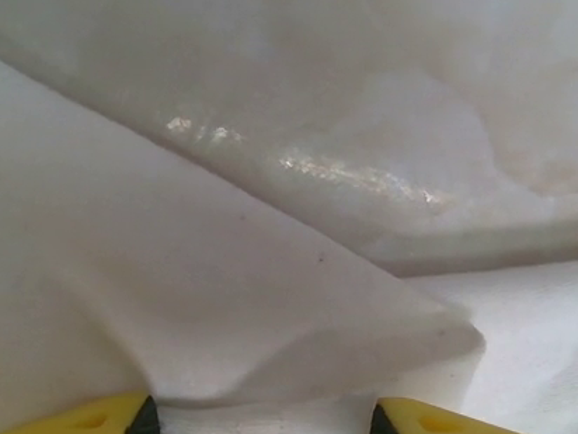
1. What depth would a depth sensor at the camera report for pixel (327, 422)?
4.2 inches
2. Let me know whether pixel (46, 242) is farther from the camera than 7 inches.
no
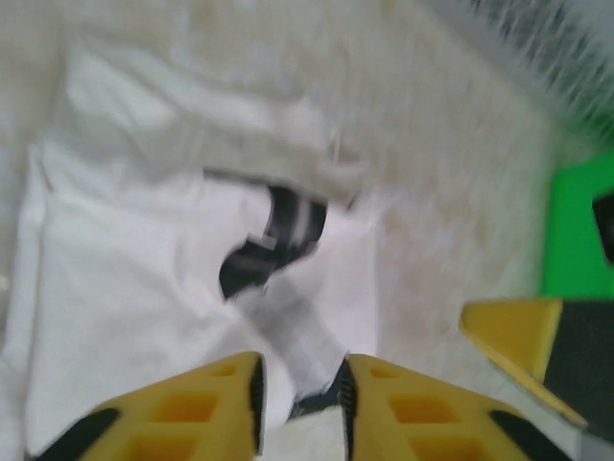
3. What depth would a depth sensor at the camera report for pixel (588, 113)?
21.5 inches
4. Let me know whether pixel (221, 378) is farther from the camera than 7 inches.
no
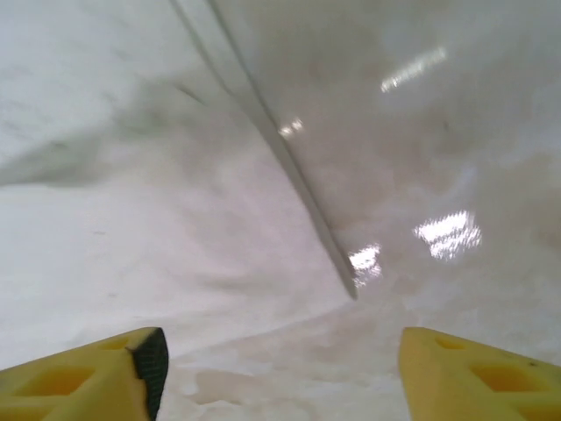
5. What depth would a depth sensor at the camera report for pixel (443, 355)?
2.9 inches
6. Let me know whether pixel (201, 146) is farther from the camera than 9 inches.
no
